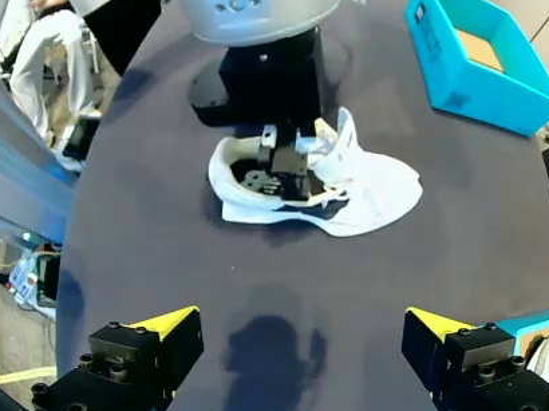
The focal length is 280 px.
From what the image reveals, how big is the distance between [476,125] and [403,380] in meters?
0.506

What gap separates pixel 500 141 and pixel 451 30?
0.850 ft

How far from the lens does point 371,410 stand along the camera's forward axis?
0.998 feet

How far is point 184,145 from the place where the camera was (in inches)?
17.32

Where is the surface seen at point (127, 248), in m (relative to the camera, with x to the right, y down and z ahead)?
(-0.225, 0.063, 0.385)

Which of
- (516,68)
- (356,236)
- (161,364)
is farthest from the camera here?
(516,68)

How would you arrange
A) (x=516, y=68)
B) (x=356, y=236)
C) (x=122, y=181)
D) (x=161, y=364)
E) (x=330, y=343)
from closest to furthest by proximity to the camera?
(x=161, y=364), (x=330, y=343), (x=356, y=236), (x=122, y=181), (x=516, y=68)

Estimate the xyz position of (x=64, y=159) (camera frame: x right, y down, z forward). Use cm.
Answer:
(-86.1, -18.6, 90.7)

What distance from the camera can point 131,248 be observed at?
15.19 inches

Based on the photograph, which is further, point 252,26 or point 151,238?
point 151,238

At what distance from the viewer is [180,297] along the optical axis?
0.363 m

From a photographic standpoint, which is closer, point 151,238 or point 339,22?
point 151,238

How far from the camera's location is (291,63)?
0.519 feet

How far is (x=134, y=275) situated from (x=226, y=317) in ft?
0.499

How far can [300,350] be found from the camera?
339 mm

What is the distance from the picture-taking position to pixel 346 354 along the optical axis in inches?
13.20

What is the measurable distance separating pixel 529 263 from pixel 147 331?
596 millimetres

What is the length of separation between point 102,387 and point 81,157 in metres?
1.165

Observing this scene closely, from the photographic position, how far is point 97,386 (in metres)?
0.053

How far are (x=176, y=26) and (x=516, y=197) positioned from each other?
847 millimetres

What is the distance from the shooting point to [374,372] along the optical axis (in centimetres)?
32.4

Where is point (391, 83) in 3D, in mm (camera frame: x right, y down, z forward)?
(226, -243, 485)
